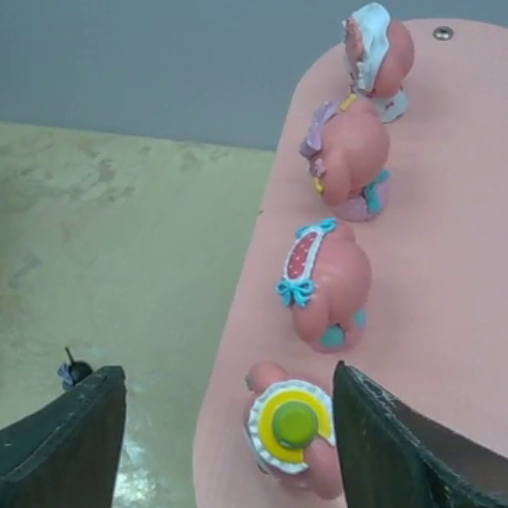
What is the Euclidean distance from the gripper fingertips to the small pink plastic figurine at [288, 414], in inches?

2.5 inches

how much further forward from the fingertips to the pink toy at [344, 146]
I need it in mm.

152 millimeters

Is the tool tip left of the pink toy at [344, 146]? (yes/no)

Yes

